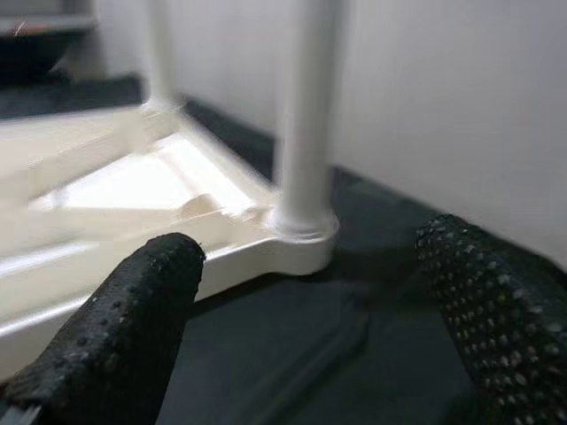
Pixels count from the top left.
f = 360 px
the point at (97, 147) farther than the point at (372, 374) by (centimeters)	19.2
depth at the point at (475, 297) (centimeters)	7.4
closer to camera (the point at (361, 377) vs the point at (160, 299))	point at (160, 299)
the point at (512, 347) depth (from camera) (centimeters)	6.4
